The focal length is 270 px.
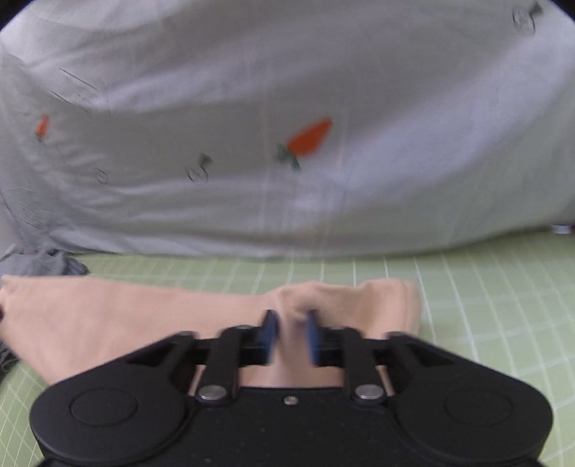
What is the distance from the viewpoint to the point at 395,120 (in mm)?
208

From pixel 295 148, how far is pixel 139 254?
1.083ft

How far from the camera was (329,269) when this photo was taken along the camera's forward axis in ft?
1.033

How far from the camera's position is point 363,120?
218 millimetres

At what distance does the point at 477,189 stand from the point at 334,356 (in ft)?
0.769

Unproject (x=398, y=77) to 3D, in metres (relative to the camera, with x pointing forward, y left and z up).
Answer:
(0.183, -0.089, 0.145)

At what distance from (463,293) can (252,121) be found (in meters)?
0.283

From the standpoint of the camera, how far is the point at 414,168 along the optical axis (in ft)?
0.728

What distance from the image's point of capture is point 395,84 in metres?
0.188

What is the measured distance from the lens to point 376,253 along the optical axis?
30.6cm

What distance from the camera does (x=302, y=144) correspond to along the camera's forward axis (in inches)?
9.81

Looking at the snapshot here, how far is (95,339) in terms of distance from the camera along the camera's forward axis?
0.465 ft

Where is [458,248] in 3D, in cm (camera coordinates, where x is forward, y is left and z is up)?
(30.1, -21.4, -0.1)

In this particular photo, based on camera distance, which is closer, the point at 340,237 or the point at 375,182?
the point at 375,182

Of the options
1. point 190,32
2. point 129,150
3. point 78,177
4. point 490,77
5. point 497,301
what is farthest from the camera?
point 78,177

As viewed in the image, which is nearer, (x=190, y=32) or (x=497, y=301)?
(x=190, y=32)

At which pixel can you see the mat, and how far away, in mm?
(485,305), 224 mm

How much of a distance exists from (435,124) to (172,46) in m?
0.259
